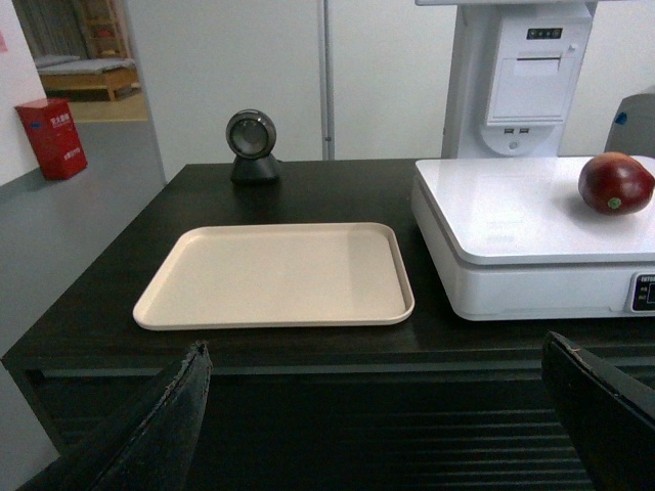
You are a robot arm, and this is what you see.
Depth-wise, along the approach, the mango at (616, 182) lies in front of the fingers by 314 mm.
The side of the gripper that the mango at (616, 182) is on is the right.
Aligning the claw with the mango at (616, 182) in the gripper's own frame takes 274 mm right and 77 mm down.
